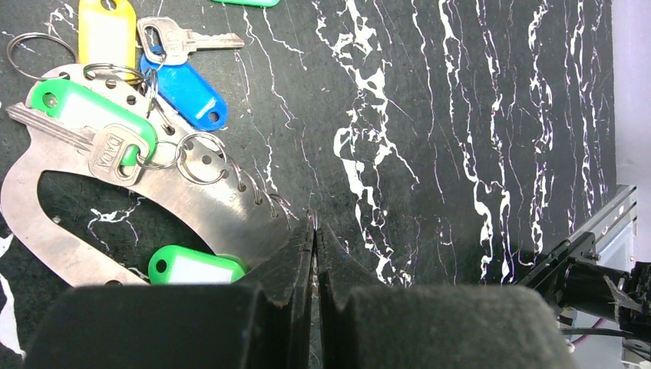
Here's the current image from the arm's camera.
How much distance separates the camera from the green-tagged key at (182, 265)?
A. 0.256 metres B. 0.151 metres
B. 0.151 metres
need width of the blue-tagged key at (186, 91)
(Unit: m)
0.021 metres
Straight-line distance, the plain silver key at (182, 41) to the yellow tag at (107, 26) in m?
0.033 metres
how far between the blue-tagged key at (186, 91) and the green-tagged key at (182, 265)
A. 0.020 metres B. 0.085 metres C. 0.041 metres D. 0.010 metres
B. 0.085 metres
